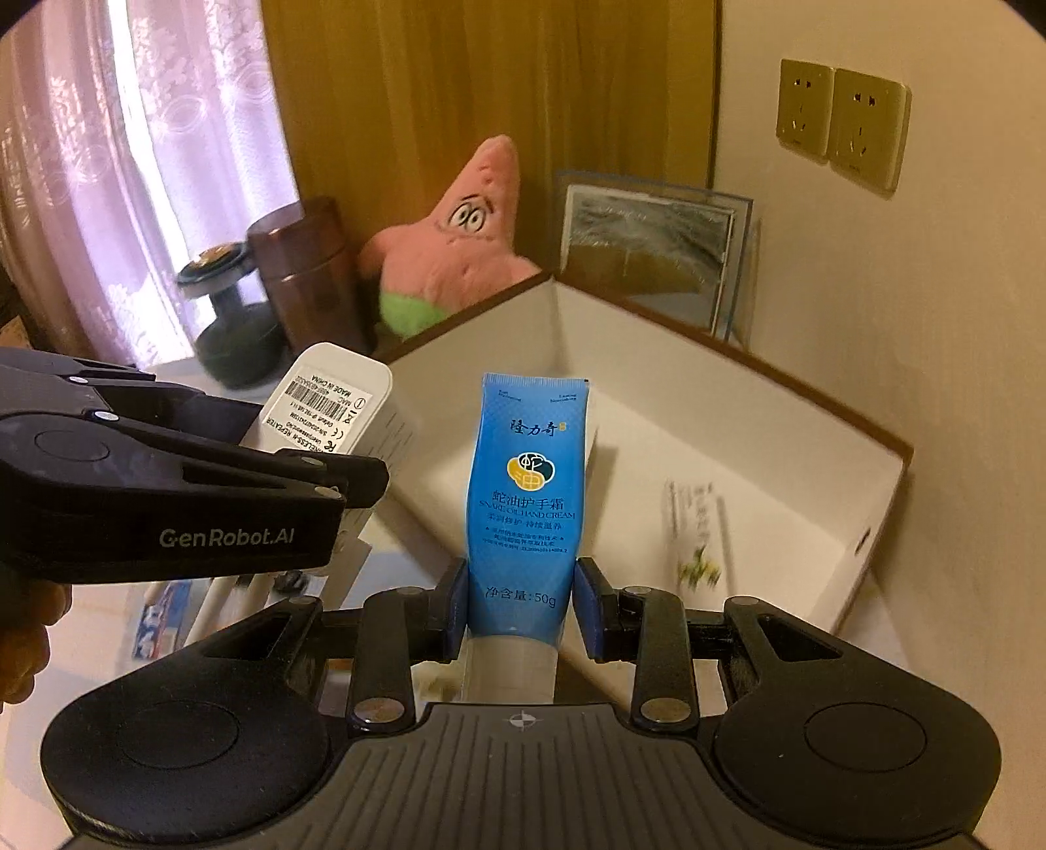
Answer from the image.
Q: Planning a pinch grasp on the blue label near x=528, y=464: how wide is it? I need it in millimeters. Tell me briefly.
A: To grasp the blue label near x=528, y=464, the gripper must open about 36 millimeters.
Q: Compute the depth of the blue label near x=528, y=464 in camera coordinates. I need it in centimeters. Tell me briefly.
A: From where the picture was taken, the blue label near x=528, y=464 is about 16.4 centimeters away.
